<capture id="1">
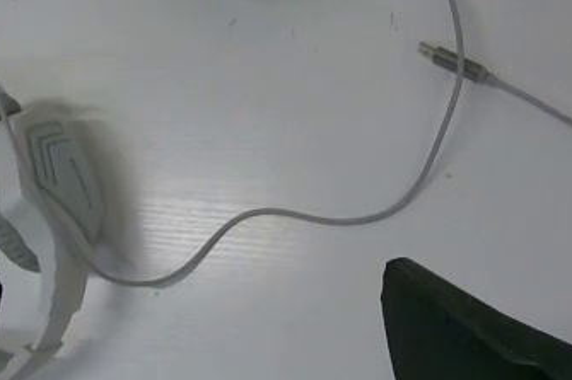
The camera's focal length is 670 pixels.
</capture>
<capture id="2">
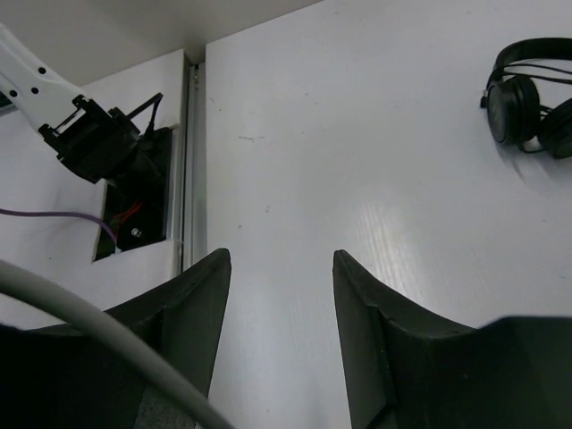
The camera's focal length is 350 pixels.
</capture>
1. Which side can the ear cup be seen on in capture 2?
right
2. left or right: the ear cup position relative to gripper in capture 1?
left
